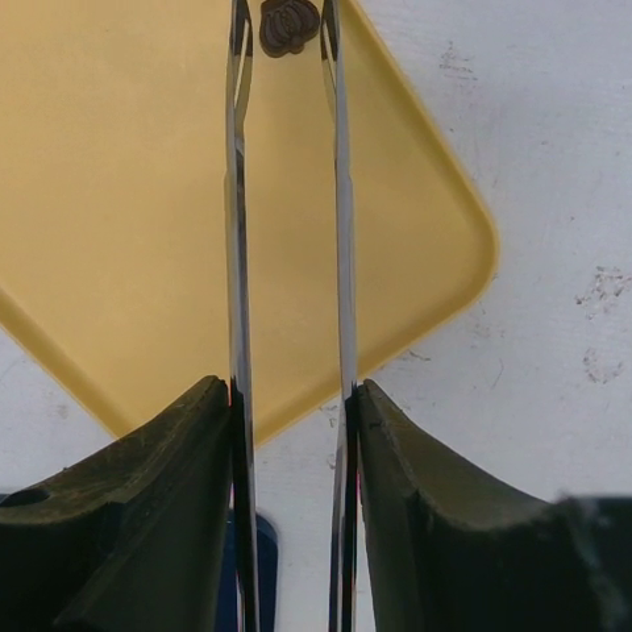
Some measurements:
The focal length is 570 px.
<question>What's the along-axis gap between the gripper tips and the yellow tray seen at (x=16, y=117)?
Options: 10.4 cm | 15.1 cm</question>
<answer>15.1 cm</answer>
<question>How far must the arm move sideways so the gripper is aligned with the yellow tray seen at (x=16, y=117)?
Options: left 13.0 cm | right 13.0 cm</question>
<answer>left 13.0 cm</answer>
